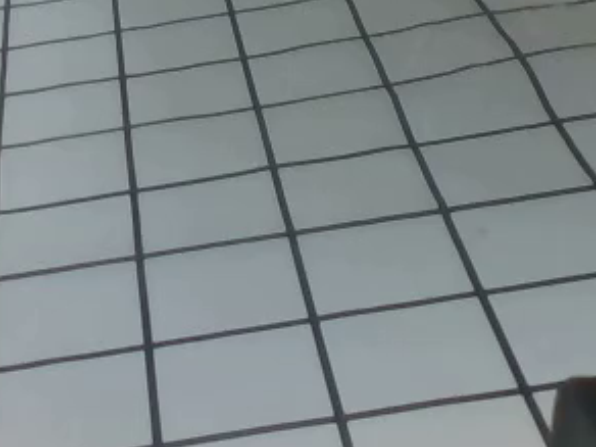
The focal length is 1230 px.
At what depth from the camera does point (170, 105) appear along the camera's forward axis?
1.487ft

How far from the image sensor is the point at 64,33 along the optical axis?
0.507 m

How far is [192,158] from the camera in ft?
1.393

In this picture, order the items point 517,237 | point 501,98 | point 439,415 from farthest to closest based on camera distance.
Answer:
point 501,98
point 517,237
point 439,415

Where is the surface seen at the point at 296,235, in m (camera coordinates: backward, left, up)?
(-0.385, 0.000, -0.004)

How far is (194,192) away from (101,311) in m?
0.063

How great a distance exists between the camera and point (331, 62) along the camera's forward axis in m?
0.469

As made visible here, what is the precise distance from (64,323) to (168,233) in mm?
49

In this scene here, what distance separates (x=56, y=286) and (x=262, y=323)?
67mm

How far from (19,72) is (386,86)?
5.73 inches

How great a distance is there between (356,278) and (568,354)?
6.4 cm

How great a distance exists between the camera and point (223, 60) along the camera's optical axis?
477mm

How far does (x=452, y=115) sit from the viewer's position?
43.5cm

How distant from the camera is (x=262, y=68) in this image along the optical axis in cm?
47.1

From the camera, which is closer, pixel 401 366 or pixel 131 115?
pixel 401 366

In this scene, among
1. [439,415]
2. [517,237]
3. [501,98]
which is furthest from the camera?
[501,98]

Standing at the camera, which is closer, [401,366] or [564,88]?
[401,366]

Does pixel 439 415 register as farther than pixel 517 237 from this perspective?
No

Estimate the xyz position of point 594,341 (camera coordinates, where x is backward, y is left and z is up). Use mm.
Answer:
(-340, -78, -31)

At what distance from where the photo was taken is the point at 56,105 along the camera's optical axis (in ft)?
1.507

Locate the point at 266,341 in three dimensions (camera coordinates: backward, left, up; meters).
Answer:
(-0.347, 0.009, -0.033)

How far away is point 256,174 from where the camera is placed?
0.414 meters

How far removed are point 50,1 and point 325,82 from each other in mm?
145
